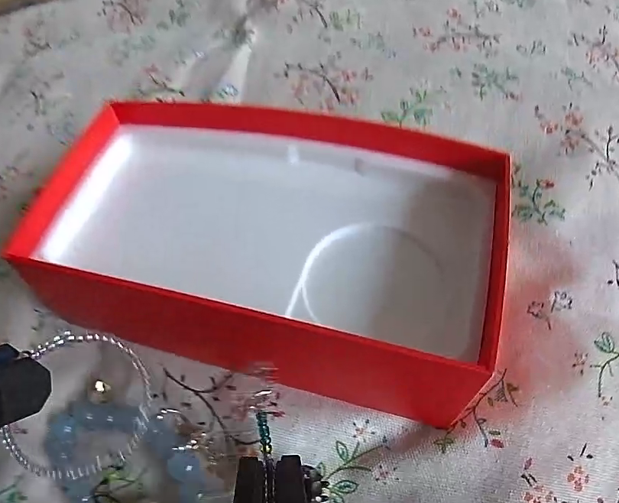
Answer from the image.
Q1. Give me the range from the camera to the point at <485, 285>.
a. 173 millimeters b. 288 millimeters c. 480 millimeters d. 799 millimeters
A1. a.

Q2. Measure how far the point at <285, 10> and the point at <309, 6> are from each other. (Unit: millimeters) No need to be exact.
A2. 20 millimeters

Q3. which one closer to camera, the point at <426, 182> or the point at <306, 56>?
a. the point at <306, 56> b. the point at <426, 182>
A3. b.

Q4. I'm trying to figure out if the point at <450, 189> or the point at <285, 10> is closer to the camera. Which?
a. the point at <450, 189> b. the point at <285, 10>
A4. a.

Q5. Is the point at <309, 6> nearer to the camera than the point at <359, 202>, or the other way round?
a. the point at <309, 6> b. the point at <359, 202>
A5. b.

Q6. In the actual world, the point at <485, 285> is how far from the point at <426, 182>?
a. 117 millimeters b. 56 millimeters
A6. b.

